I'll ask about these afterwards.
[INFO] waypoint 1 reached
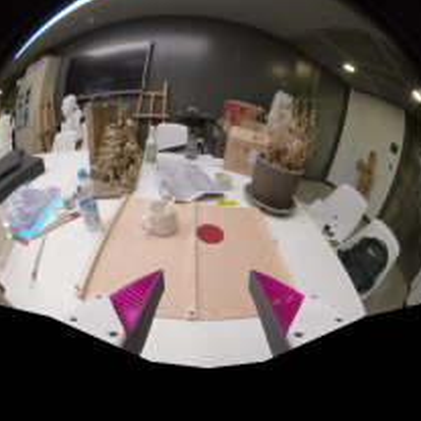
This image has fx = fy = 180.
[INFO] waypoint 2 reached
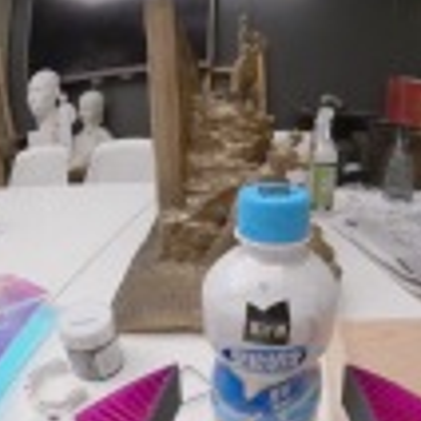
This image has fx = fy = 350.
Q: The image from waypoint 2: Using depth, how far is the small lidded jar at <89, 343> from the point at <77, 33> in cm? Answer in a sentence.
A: They're about 250.1 cm apart.
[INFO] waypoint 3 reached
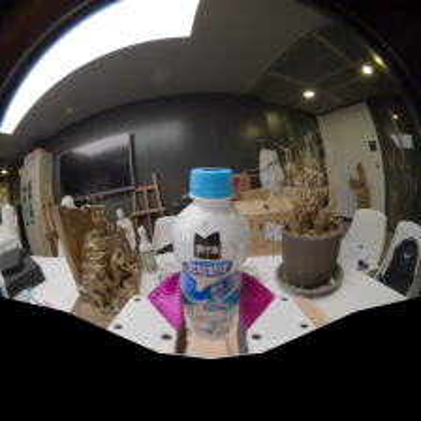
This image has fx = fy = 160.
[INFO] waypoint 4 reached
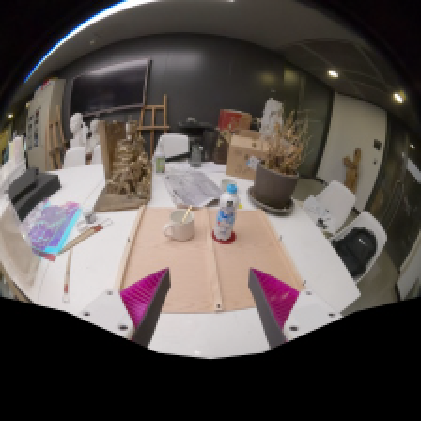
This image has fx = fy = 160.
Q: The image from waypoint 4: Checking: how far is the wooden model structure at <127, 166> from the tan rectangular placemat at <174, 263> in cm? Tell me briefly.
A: roughly 53.7 cm
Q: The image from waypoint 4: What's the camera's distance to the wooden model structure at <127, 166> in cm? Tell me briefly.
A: 71.0 cm.
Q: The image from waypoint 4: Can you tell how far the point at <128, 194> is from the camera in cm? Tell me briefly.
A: Maybe 67.3 cm.
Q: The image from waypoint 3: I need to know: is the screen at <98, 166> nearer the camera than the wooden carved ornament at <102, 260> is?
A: no
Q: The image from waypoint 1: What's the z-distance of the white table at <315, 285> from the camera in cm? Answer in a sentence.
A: It's about 45.1 cm away.
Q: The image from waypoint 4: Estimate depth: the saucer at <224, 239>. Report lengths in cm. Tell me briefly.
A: 57.5 cm, roughly.
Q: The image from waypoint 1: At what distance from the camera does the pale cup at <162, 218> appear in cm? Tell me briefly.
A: 49.5 cm from the camera.
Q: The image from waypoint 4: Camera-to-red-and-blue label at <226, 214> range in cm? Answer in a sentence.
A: The red-and-blue label at <226, 214> sits about 51.6 cm away.
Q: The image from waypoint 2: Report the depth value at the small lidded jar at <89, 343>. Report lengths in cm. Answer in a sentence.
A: That's 27.7 cm.
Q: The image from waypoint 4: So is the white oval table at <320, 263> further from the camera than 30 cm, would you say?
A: yes
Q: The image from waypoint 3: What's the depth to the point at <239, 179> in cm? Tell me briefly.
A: Looks like 204.1 cm.
